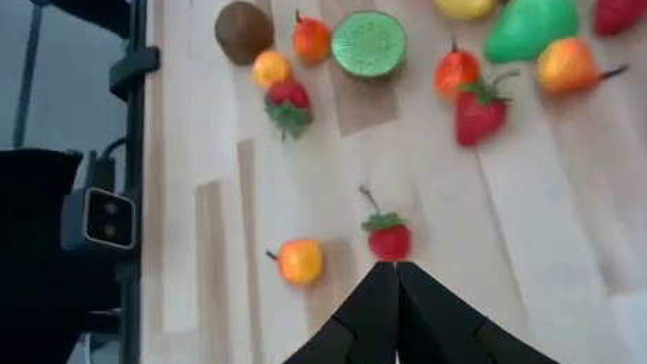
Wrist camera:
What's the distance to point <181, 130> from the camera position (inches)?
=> 15.9 inches
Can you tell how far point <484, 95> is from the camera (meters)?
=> 0.268 meters
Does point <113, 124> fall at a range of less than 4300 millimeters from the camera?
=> Yes
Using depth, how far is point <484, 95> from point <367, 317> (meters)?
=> 0.227 meters
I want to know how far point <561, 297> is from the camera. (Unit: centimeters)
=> 23.8 centimeters
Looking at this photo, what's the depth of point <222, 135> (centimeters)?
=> 38.2 centimeters
